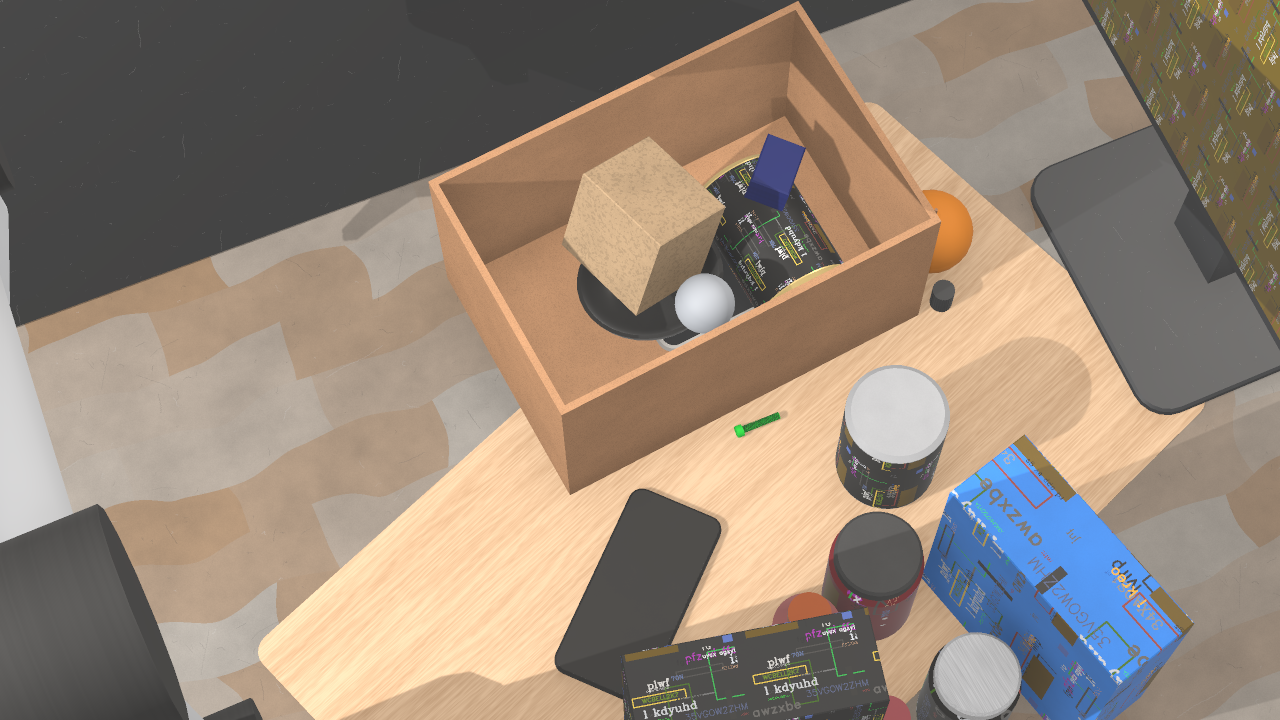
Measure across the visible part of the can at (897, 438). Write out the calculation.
Real span ~ 7.2 cm
Opposite edges: (841, 427), (942, 447)
Span in the image = sqrt((942 - 841)**2 + (447 - 427)**2) = 103 px
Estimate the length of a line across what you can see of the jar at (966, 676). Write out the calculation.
Real span ~ 6.3 cm
Opposite edges: (926, 676), (1020, 676)
Span in the image = 1020 - 926 = 94 px
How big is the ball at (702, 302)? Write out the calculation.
Real span ~ 4.2 cm
Opposite edges: (677, 315), (730, 289)
Span in the image = sqrt((730 - 677)**2 + (315 - 289)**2) = 59 px
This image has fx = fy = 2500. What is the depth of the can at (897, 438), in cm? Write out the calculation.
Distance from the camera = focal length * real span / span in the image = 2500 * 7.2 / 103 = 174.8 cm
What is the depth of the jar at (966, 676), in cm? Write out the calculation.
Distance from the camera = focal length * real span / span in the image = 2500 * 6.3 / 94 = 167.6 cm
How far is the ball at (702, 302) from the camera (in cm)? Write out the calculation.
Distance from the camera = focal length * real span / span in the image = 2500 * 4.2 / 59 = 178.0 cm
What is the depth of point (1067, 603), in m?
1.616
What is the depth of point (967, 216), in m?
1.883
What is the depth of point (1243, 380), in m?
1.872
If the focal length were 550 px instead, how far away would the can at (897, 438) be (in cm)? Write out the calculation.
Distance from the camera = focal length * real span / span in the image = 550 * 7.2 / 103 = 38.4 cm
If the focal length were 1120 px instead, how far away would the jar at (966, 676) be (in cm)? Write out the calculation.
Distance from the camera = focal length * real span / span in the image = 1120 * 6.3 / 94 = 75.1 cm
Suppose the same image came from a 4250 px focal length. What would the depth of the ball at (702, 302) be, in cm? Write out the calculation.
Distance from the camera = focal length * real span / span in the image = 4250 * 4.2 / 59 = 302.5 cm
